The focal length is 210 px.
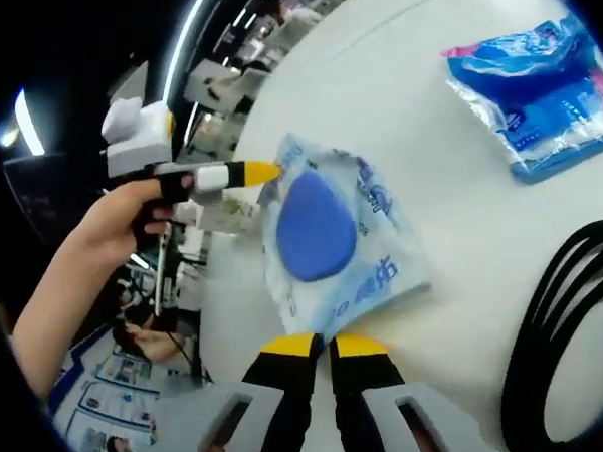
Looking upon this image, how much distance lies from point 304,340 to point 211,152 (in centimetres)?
488.8

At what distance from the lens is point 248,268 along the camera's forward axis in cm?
28.6

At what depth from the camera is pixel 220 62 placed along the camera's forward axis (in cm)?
308.4

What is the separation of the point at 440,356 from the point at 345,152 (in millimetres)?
151

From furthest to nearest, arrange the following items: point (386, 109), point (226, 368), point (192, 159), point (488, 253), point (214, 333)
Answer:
point (192, 159) > point (214, 333) > point (226, 368) > point (386, 109) > point (488, 253)

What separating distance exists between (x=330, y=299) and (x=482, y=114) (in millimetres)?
133

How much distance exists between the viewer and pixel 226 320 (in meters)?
0.319

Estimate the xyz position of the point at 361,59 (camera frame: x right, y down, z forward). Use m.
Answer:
(0.070, -0.212, 0.200)

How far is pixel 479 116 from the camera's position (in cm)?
6.1

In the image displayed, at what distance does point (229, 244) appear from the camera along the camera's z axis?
0.405 metres

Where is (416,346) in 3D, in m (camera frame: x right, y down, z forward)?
(0.056, 0.060, 0.082)

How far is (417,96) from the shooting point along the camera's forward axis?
12.0cm

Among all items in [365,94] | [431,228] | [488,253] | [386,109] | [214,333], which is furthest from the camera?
[214,333]

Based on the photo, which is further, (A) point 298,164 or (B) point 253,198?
(B) point 253,198

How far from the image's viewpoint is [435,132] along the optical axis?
4.06 inches

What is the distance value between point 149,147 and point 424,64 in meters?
0.240

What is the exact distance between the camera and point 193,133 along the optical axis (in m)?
3.864

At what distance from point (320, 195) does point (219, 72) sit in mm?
4557

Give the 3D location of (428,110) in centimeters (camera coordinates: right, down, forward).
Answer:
(8.4, -7.9, 10.9)

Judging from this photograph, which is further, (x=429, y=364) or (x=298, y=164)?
(x=298, y=164)

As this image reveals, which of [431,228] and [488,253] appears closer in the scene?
[488,253]

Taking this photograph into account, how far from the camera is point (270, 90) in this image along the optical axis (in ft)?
2.029

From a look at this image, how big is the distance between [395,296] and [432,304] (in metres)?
0.023
